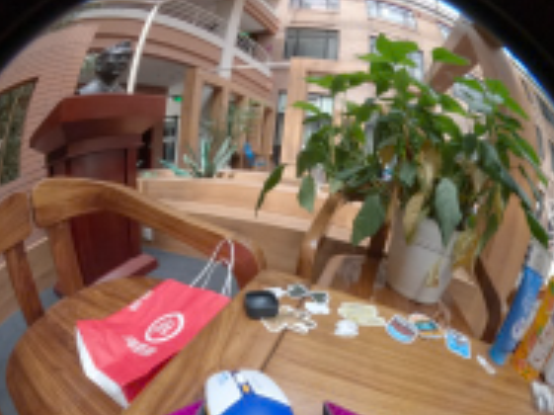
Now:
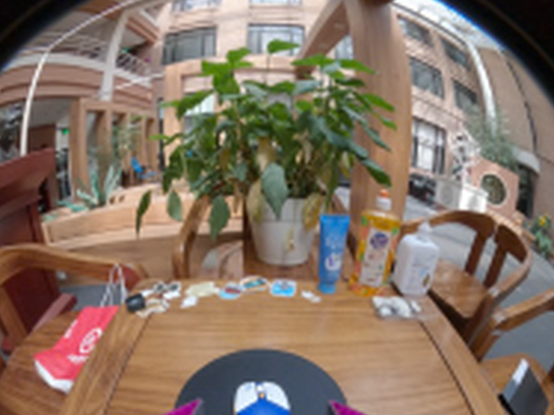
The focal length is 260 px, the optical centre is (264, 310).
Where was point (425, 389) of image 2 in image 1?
out of view
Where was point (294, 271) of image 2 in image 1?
[427, 311]
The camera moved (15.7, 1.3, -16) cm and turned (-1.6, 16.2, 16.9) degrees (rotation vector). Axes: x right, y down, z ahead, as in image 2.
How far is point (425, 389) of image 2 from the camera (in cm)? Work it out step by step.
In image 1: out of view, so can't triangulate
Estimated depth: about 31.2 cm
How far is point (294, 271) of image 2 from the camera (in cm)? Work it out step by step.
In image 1: (427, 311)
Lens distortion: too large to triangulate
Estimated depth: about 96.0 cm
